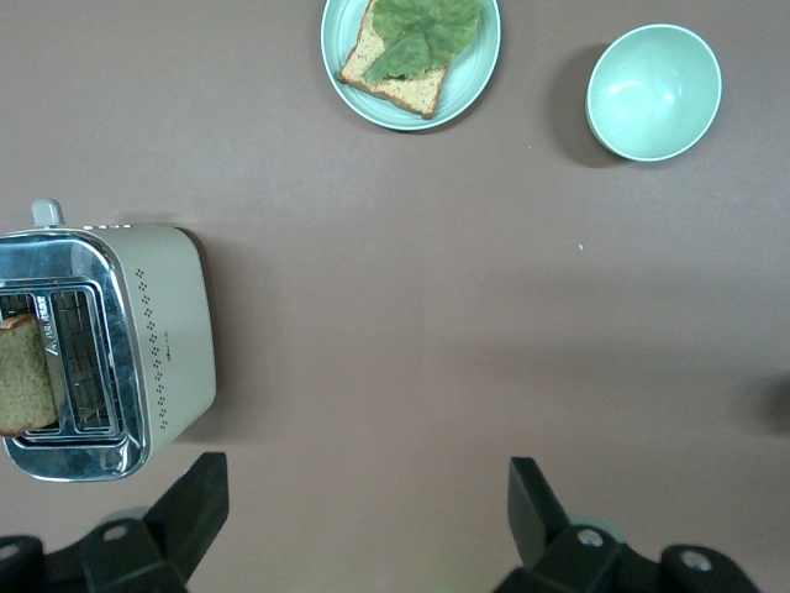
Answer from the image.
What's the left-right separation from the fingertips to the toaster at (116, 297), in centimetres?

25.0 centimetres to the left to line up with the toaster at (116, 297).

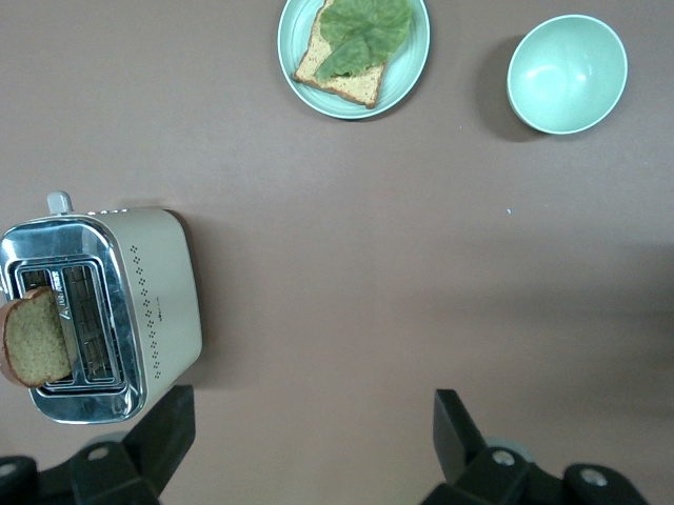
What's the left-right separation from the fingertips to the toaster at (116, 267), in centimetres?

23.9 centimetres to the left to line up with the toaster at (116, 267).

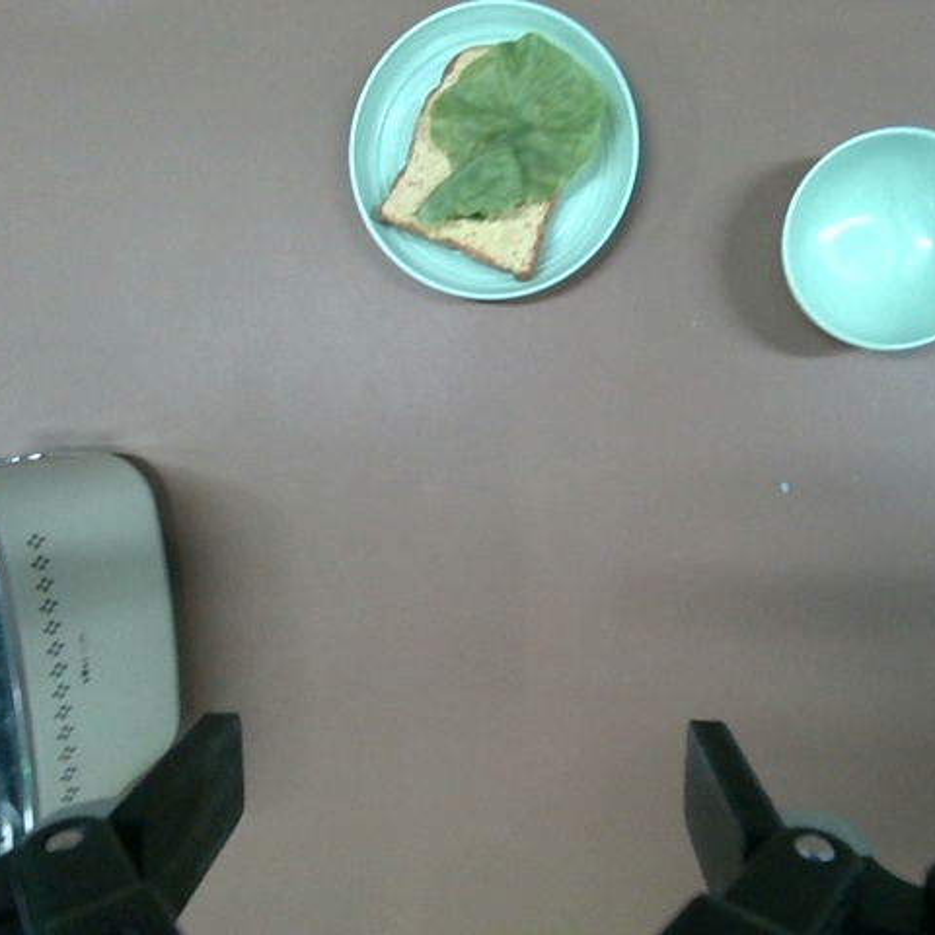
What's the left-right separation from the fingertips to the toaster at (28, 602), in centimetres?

26.9 centimetres to the left to line up with the toaster at (28, 602).

